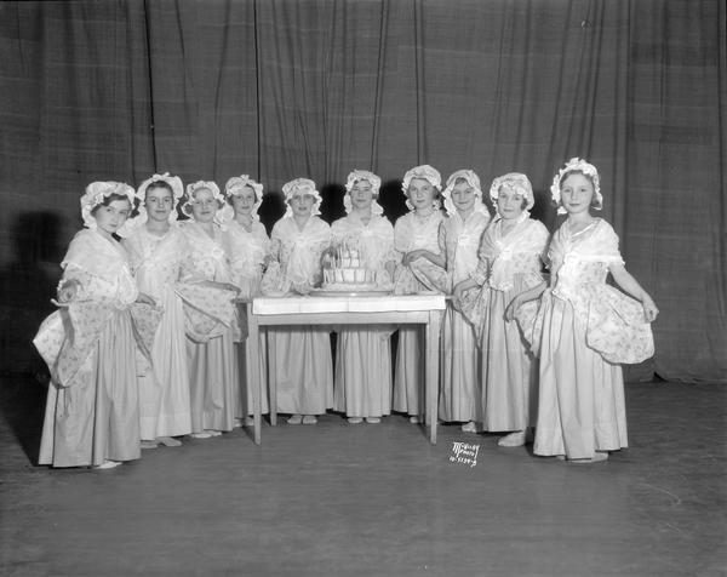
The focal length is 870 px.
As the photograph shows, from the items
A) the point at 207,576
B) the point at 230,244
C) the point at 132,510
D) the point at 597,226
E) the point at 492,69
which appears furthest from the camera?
the point at 492,69

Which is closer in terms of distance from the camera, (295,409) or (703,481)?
(703,481)

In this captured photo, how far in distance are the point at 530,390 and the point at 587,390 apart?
0.54 meters

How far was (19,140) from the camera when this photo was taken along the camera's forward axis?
7.17 meters

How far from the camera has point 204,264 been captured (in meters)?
5.23

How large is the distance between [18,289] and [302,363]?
3051 millimetres

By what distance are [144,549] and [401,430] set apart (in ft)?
7.52

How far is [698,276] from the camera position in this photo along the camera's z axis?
279 inches

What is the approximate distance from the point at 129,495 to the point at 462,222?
2605mm

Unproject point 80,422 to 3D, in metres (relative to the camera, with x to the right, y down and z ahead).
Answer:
(-1.44, 0.68, 4.39)

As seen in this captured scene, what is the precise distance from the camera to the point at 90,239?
14.6 ft

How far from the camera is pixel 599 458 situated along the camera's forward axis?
454 centimetres

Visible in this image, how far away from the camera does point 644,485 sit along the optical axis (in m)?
4.11

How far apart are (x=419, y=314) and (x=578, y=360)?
897mm

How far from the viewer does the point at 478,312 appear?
203 inches

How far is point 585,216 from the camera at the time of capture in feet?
15.1

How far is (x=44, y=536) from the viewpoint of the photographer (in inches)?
135

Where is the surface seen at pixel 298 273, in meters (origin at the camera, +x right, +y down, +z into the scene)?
(-0.42, -0.10, 5.57)

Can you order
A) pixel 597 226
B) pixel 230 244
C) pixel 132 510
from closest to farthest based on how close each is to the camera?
1. pixel 132 510
2. pixel 597 226
3. pixel 230 244

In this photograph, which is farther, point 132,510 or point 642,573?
point 132,510

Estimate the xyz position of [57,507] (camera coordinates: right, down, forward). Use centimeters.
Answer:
(-135, 96, 381)

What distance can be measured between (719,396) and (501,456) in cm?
262
